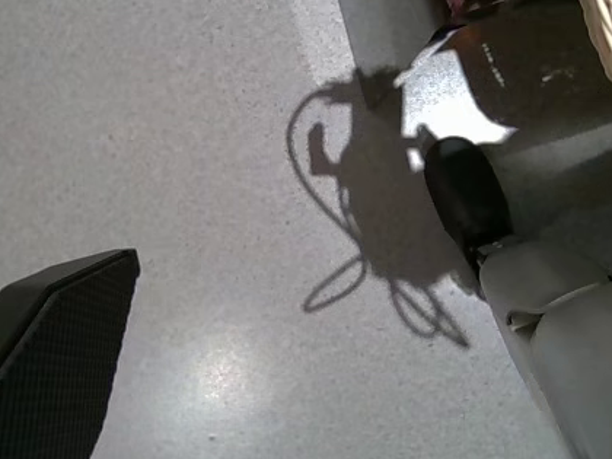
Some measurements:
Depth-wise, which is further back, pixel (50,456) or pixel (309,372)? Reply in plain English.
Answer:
Of the pair pixel (50,456) and pixel (309,372), the one farther out is pixel (309,372).
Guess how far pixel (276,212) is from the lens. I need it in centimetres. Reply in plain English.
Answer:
Pixel (276,212) appears at a camera distance of 64.0 centimetres.
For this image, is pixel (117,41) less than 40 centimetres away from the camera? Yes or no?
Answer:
No
